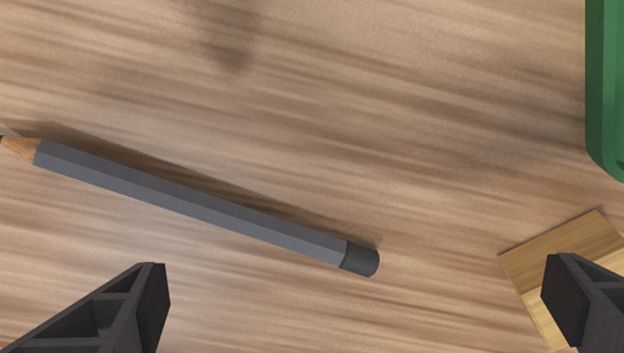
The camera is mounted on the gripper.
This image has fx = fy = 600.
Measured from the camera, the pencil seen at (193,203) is 170 millimeters away.
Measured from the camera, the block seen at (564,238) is 183 millimeters away.
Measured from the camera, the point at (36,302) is 192 millimeters away.
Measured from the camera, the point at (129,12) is 155 millimeters away.
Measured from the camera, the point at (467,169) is 179 millimeters away.
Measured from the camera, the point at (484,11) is 159 millimeters away.
